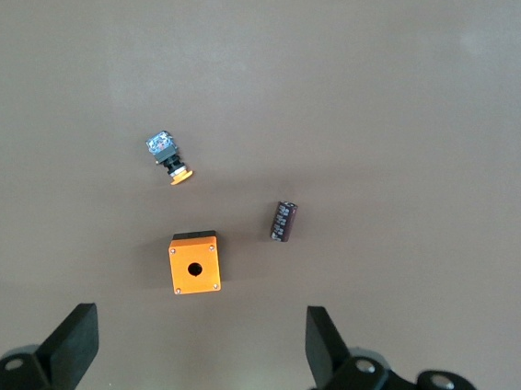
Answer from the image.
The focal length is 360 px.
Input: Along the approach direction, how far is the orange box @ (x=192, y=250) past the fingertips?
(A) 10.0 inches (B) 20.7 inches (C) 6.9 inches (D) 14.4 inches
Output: (D) 14.4 inches
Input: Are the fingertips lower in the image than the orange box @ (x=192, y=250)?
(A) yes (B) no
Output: (A) yes
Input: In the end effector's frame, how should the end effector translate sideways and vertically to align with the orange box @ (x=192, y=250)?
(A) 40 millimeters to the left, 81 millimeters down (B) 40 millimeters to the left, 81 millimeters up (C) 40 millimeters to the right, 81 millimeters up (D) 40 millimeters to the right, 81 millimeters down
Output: (A) 40 millimeters to the left, 81 millimeters down
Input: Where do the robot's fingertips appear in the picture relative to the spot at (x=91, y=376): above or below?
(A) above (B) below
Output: (A) above
